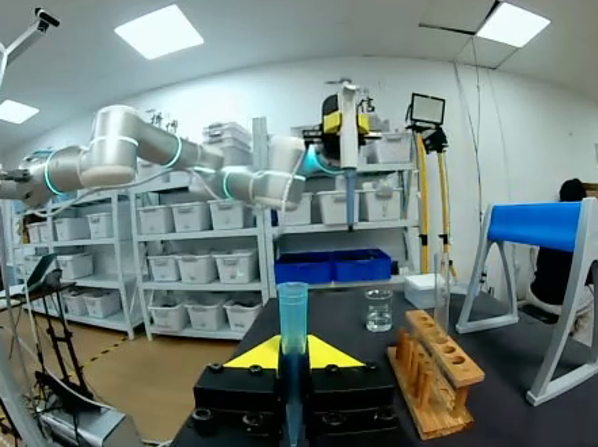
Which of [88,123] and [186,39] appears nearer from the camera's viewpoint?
[186,39]

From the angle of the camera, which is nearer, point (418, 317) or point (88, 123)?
point (418, 317)

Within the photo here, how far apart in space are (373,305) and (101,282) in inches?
108.03

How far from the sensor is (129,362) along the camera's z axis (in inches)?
69.34

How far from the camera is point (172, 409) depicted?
1264 millimetres

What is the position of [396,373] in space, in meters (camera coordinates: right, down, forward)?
(0.156, 0.236, 0.391)

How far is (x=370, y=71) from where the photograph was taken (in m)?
2.52

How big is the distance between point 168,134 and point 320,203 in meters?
1.40

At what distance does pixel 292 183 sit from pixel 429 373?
1.564 ft

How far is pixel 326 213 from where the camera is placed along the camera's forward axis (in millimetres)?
2008

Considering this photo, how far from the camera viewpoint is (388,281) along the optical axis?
78.33 inches

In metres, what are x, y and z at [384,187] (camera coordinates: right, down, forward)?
(0.587, -0.250, 1.901)

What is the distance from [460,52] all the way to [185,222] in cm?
312.4

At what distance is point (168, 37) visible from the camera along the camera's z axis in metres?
1.83

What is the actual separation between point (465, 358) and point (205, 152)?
0.85 metres

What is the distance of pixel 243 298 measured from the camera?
2.42 meters

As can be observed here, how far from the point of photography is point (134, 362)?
1.78 metres

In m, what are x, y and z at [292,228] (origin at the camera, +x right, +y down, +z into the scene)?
(-0.050, 0.034, 2.089)

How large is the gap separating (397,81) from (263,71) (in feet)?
4.44

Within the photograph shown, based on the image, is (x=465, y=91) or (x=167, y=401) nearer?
(x=167, y=401)

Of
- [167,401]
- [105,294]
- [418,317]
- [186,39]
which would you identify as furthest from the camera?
[105,294]

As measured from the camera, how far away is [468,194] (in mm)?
2452

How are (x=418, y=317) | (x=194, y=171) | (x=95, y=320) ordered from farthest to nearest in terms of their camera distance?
(x=95, y=320)
(x=194, y=171)
(x=418, y=317)
